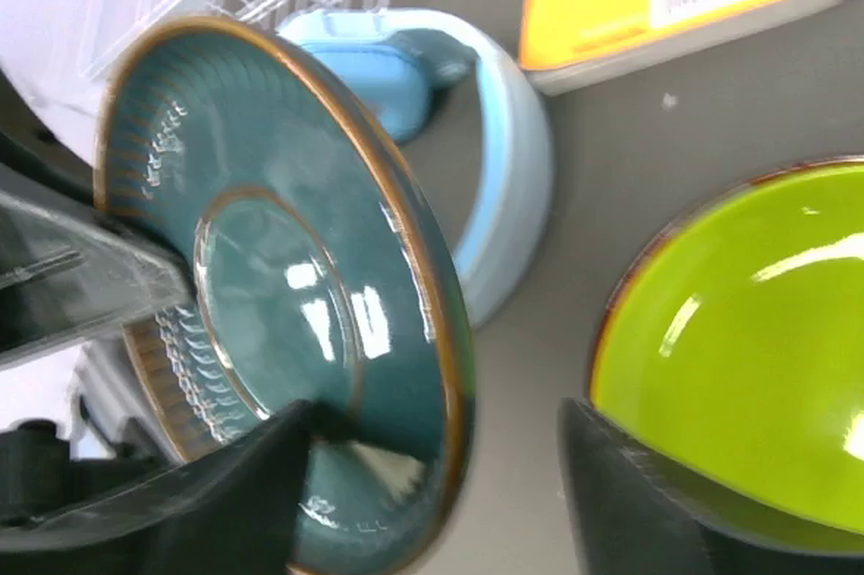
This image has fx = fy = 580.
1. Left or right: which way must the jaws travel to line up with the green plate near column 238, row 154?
Left.
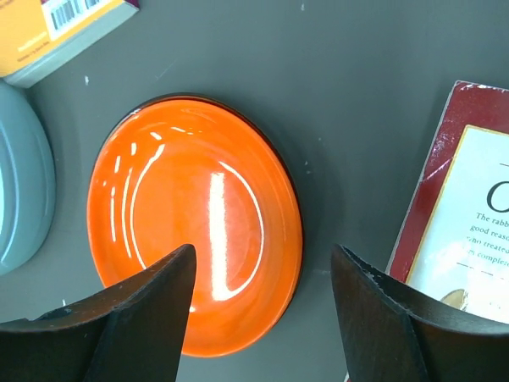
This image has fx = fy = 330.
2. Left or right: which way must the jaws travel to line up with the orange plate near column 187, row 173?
Left.
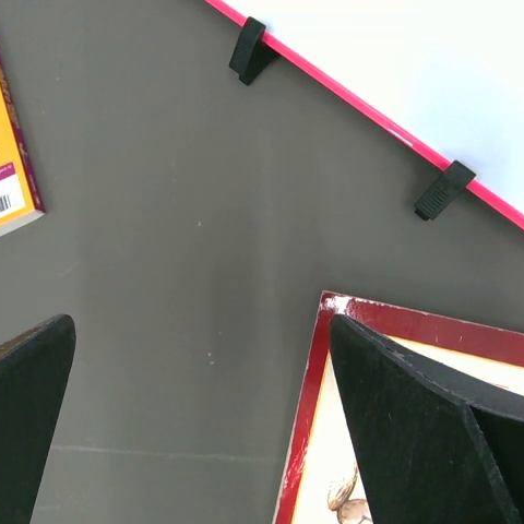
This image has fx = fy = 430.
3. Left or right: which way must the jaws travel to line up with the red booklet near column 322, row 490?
Right.
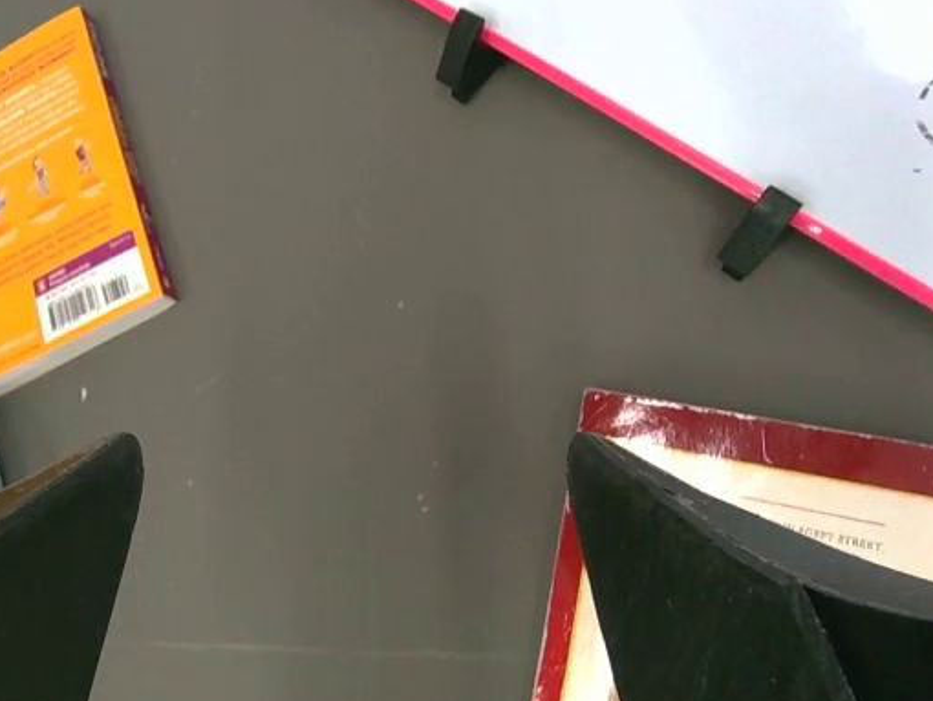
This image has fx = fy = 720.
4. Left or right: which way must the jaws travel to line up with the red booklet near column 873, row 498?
Right.
